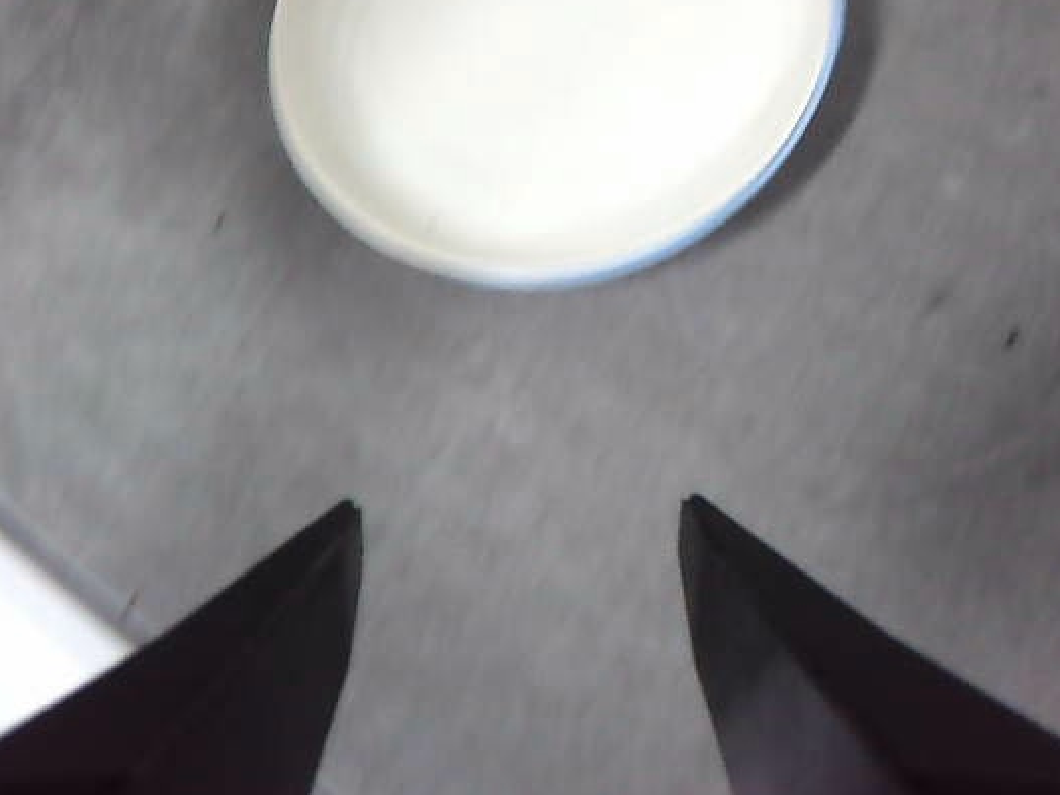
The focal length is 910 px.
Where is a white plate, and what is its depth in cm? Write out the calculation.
Location: (555, 39)
Endpoints: (270, 57), (832, 57)
Apparent span = 832 - 270 = 562 px
Physical span ≈ 20.3 cm
Distance from the camera = focal length * physical span / apparent span = 910 * 20.3 / 562 = 32.9 cm
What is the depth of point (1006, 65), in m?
0.307
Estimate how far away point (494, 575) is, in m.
0.316
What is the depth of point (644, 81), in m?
0.337
